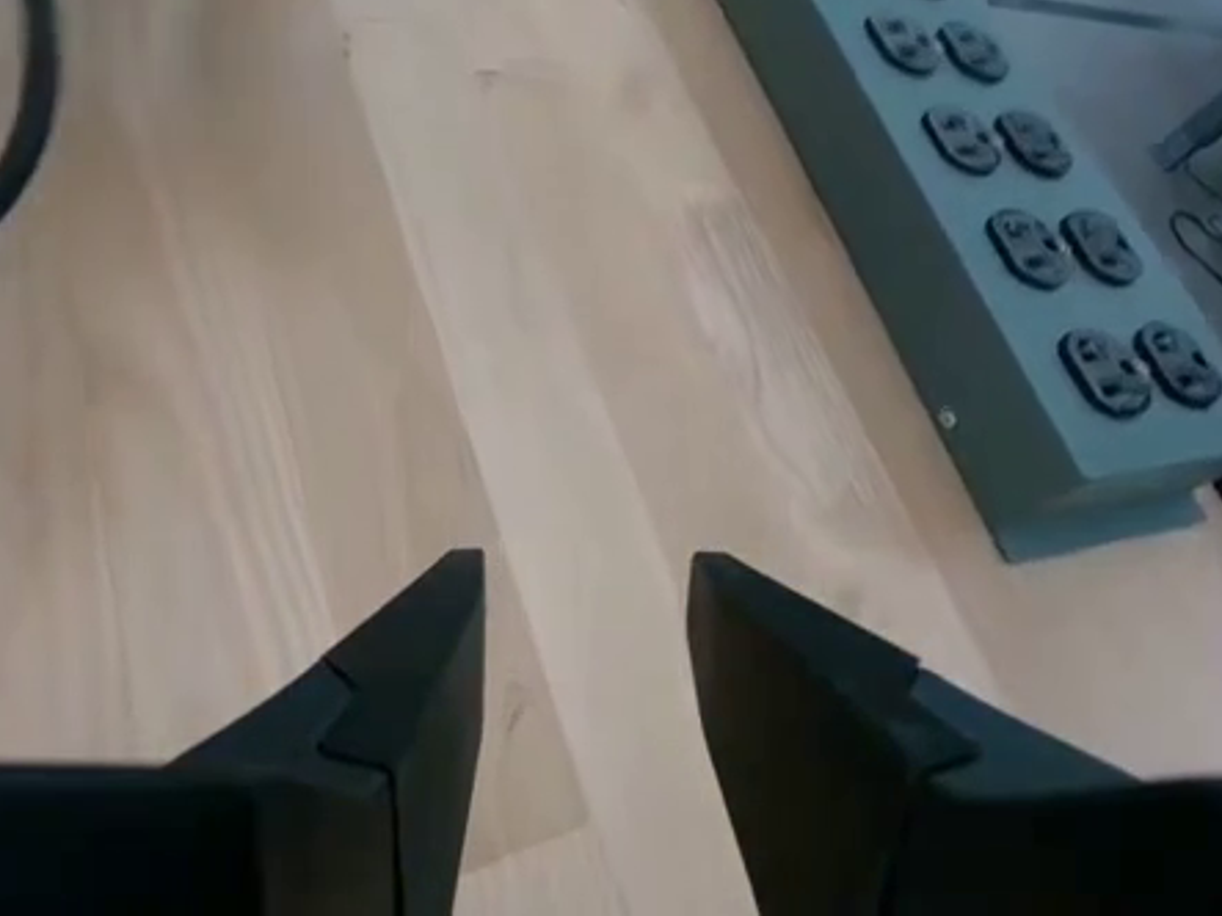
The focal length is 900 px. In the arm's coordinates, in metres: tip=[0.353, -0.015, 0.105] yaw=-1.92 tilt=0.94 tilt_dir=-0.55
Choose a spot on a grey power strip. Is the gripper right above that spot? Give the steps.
Grey power strip: pixel (1088, 395)
Where the gripper would land: (419, 762)
Error right in the picture: about 0.201 m
Error up in the picture: about 0.115 m
Picture right, in the arm's axes = (cos(yaw), sin(yaw)) = (cos(-1.92), sin(-1.92)) = (-0.342, -0.940)
Picture up, in the arm's axes = (-sin(yaw), cos(yaw)) = (0.940, -0.342)
Move = error right * picture right + error up * picture up = 0.201 * (-0.342, -0.940) + 0.115 * (0.940, -0.342) = (0.039, -0.228) m
New position = tip + move = (0.353, -0.015) + (0.039, -0.228) = (0.392, -0.243) m
Length of the move = sqrt(0.039^2 + (-0.228)^2) = 0.231 m
Lined up (within 0.02 m)? 0.231 >= 0.02, so no
